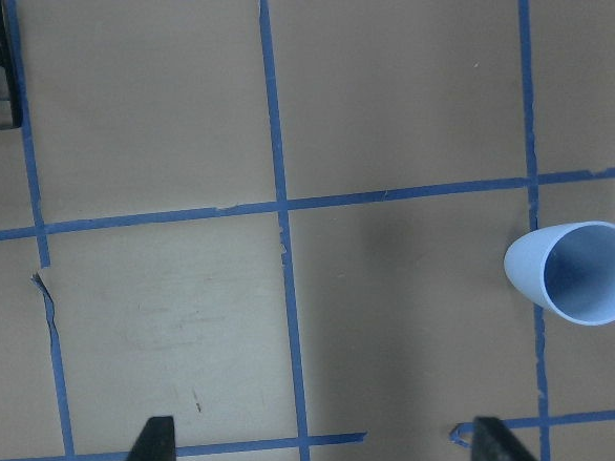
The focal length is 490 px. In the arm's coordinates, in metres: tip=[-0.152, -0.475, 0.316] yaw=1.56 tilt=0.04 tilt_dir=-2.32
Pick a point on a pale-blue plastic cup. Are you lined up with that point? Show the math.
Pale-blue plastic cup: at (559, 265)
Spot straight below the gripper: (304, 287)
Offset right in the image ≈ 0.242 m
Offset up in the image ≈ 0.021 m
Image right, in the arm's axes = (cos(yaw), sin(yaw)) = (cos(1.56), sin(1.56)) = (0.011, 1.000)
Image up, in the arm's axes = (-sin(yaw), cos(yaw)) = (-1.000, 0.011)
Move = offset right × image right + offset up × image up = 0.242 × (0.011, 1.000) + 0.021 × (-1.000, 0.011) = (-0.018, 0.242) m
New position = tip + move = (-0.152, -0.475) + (-0.018, 0.242) = (-0.170, -0.233) m
Distance to move = √((-0.018)² + 0.242²) = 0.243 m
Lined up (within 0.02 m)? 0.243 ≥ 0.02, so no
